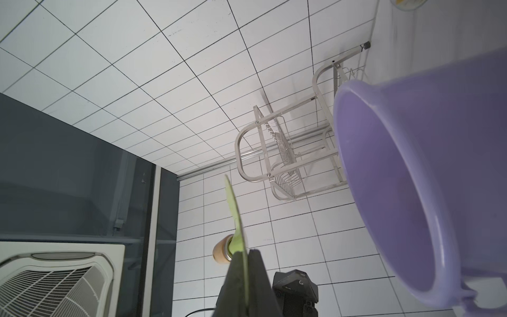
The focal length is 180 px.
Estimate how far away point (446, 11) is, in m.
0.25
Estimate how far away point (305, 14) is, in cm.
41.9
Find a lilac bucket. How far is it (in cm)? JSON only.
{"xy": [421, 128], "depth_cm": 11.3}
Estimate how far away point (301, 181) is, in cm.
74.7
